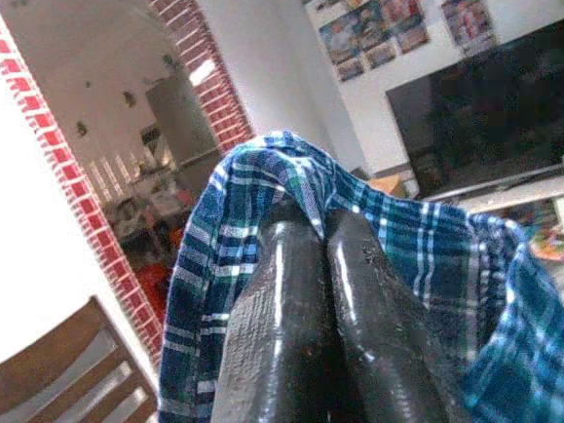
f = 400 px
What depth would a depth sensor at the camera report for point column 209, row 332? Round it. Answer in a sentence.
The camera sees point column 209, row 332 at a depth of 10 cm.

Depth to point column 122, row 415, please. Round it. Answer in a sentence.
The range from the camera to point column 122, row 415 is 103 cm.

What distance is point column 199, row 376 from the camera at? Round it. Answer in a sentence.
The z-distance from the camera to point column 199, row 376 is 11 cm.

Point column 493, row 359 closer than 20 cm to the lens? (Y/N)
Y

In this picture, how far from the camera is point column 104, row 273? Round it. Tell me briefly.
Point column 104, row 273 is at a depth of 110 cm.

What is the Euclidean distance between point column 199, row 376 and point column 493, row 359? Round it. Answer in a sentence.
The vector from point column 199, row 376 to point column 493, row 359 has a length of 9 cm.

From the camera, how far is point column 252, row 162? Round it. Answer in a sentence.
Point column 252, row 162 appears at a camera distance of 10 cm.

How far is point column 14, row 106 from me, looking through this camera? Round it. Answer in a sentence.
The estimated depth of point column 14, row 106 from the camera is 102 cm.

